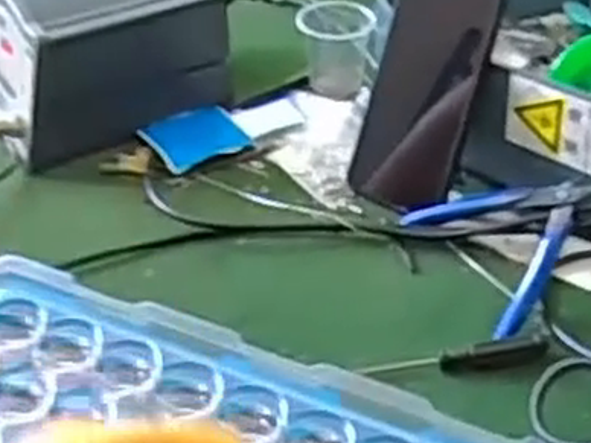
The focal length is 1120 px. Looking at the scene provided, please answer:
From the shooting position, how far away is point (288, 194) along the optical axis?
2.510ft

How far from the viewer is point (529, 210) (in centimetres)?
71.4

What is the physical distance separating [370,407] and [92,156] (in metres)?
0.348

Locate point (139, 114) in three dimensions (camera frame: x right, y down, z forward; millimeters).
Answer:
(-114, -78, 823)

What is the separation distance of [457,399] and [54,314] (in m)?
0.227

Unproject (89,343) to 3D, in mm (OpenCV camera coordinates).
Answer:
(-112, 66, 623)

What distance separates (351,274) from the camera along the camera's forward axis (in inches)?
27.30

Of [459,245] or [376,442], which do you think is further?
[459,245]

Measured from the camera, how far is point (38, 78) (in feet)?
2.539

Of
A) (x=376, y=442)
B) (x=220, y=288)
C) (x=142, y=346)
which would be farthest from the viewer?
(x=220, y=288)

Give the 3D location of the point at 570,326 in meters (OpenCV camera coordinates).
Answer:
(0.159, 0.061, 0.648)

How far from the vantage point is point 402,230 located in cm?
71.6

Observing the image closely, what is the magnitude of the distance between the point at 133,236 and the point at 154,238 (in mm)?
14

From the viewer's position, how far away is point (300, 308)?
2.214 ft

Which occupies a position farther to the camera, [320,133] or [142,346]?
[320,133]

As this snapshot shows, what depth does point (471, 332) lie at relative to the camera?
641 mm

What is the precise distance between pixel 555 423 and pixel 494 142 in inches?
8.26

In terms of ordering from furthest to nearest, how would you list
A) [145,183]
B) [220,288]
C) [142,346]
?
[145,183]
[220,288]
[142,346]

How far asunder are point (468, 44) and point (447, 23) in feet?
0.066

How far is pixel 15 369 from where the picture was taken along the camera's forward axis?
0.617 m

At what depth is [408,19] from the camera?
2.382 ft

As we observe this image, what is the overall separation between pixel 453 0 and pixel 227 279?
22.8 centimetres

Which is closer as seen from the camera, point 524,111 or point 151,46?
point 524,111
